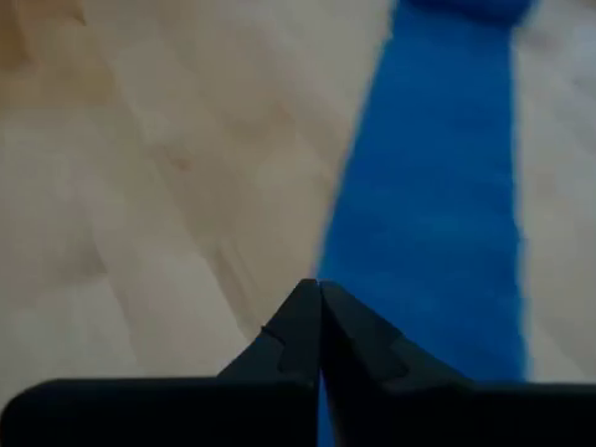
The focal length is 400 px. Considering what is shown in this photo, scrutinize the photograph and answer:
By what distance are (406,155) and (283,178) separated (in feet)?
0.257

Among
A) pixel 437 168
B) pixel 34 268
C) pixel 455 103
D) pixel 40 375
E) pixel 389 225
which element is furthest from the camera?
pixel 455 103

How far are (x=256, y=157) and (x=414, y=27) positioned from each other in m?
0.194

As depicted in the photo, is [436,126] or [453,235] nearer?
[453,235]

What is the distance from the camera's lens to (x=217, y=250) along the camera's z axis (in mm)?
196

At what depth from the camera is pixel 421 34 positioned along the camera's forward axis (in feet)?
1.067

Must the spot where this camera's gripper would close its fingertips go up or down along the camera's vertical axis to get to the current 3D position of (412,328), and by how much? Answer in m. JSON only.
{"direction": "down", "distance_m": 0.029}

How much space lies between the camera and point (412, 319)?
190mm

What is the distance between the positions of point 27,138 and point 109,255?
0.312 feet

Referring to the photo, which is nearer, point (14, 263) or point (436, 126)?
point (14, 263)

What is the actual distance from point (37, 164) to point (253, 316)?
0.145 m

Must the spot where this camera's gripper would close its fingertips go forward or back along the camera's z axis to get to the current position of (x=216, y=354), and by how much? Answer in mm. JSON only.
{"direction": "forward", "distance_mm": 59}

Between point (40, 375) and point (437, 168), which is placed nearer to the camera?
point (40, 375)

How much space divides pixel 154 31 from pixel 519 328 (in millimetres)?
298

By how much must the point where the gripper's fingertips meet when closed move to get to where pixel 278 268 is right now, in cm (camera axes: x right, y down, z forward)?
(-1.5, 0.3, 8.5)

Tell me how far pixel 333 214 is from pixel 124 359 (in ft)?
0.401

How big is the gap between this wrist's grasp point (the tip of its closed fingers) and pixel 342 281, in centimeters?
8.7

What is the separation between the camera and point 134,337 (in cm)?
16.8

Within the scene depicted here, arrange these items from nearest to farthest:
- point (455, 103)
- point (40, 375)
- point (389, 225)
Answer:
point (40, 375) → point (389, 225) → point (455, 103)

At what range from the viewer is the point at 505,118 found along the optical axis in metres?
0.281

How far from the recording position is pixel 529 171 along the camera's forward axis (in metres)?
0.256

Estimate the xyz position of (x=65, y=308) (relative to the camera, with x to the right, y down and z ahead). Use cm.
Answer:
(-10.2, 3.7, 17.0)

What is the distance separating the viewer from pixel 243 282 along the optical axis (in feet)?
0.619

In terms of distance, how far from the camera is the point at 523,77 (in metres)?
0.313

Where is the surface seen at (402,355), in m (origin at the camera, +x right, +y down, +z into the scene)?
(0.017, 0.021, 0.065)

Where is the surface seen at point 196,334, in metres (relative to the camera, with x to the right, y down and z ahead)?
(-0.044, 0.048, 0.172)

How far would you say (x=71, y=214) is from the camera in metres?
0.197
